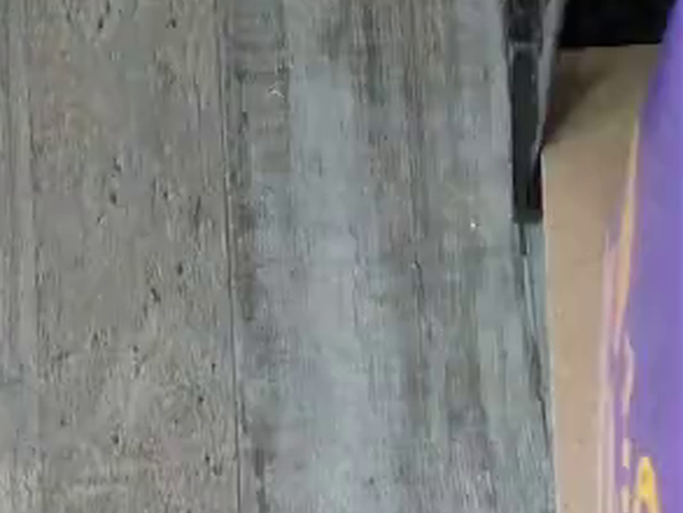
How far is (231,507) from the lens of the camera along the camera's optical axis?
41.1 centimetres

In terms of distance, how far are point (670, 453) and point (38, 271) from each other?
30.3cm

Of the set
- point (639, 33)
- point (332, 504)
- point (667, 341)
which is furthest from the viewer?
point (332, 504)

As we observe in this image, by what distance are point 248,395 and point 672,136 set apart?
27.3 cm

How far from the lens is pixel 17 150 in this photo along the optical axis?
0.430 m

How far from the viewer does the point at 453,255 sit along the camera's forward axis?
0.416 metres

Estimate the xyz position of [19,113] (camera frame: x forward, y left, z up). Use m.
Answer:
(0.431, 0.093, 0.041)

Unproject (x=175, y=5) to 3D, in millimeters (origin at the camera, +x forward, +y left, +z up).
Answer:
(432, 48, 74)

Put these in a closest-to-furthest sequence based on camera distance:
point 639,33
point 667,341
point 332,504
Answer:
point 667,341 → point 639,33 → point 332,504

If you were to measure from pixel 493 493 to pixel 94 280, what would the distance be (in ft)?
0.434

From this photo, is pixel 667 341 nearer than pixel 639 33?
Yes

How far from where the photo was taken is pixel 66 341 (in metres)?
0.421

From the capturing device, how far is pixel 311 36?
1.404 ft

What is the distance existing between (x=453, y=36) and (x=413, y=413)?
0.113 meters

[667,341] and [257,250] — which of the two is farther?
[257,250]

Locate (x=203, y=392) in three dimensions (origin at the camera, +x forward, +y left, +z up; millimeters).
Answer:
(416, 40, -40)

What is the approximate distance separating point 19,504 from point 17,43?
135 mm

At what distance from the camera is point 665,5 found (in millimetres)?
322

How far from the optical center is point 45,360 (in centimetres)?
42.1

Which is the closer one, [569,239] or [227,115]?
[569,239]

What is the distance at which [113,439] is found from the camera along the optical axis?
0.416m

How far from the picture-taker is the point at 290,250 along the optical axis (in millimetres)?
420

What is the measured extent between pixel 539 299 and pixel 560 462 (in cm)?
8.5
